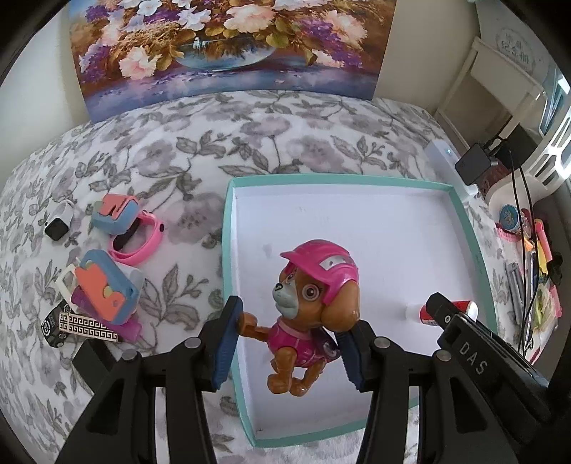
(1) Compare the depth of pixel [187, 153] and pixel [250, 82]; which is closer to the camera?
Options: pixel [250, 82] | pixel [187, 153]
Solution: pixel [187, 153]
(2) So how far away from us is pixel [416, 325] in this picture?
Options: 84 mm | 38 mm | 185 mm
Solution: 185 mm
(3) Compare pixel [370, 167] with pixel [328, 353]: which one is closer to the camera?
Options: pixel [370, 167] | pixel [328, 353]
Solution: pixel [328, 353]
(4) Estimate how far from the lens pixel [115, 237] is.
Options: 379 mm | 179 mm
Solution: 179 mm
